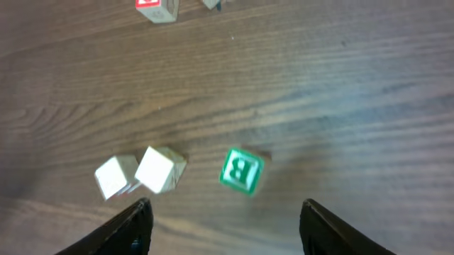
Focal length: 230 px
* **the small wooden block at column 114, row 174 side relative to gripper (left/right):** Left
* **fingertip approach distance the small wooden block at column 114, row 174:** 10.5 centimeters
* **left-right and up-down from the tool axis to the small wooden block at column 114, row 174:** 10.5 centimeters left, 6.0 centimeters down
